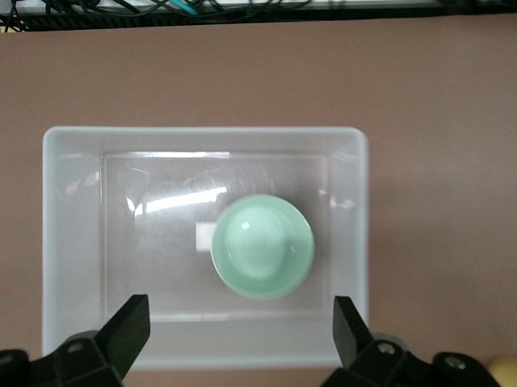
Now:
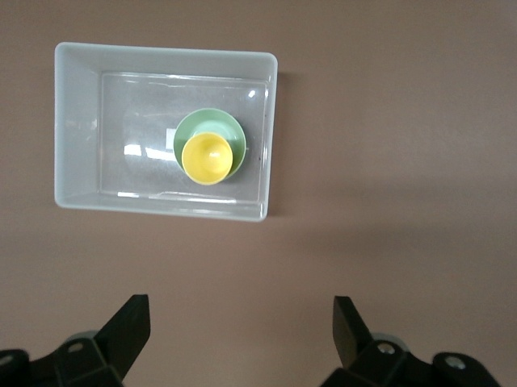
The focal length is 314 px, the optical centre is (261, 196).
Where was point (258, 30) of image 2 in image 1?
[311, 90]
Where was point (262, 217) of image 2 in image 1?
hidden
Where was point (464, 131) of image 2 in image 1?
out of view
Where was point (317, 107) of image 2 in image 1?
[394, 183]
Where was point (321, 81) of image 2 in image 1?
[395, 149]
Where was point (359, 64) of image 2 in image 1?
[440, 126]
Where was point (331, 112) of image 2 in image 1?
[411, 188]
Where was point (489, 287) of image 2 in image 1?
out of view
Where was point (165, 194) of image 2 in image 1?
[197, 312]
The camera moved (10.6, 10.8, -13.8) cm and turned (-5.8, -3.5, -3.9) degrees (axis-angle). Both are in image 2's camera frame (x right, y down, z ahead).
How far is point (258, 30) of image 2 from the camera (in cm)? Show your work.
Match in image 1: (311, 90)
Lens distortion: small
Without the rotation = (311, 90) rotated by (5.8, 3.5, 3.9) degrees = (342, 56)
Shift in x = 342 - 258 = 84 px
Pixels from centre = 342 - 261 = 81 px
Depth = (focal length * move right - pixels from centre * move ahead) / shift = (314 * 10.6 - 81 * (-13.8)) / 84 = (3328.4 - (-1117.8)) / 84 = 4446.2 / 84 = 52.9 cm
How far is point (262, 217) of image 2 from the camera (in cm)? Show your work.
Match in image 1: hidden, so can't triangulate
Depth ~ 46.4 cm
